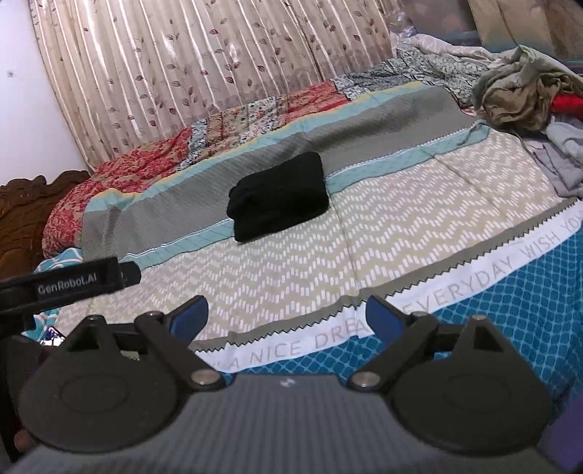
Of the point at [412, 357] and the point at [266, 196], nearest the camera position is the point at [412, 357].
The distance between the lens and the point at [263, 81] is 124.3 cm.
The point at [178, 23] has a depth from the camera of 99.2 cm.
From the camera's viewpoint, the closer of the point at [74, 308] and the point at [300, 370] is the point at [300, 370].
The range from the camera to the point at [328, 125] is 69.0 cm.
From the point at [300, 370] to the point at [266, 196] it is 31.9 cm.
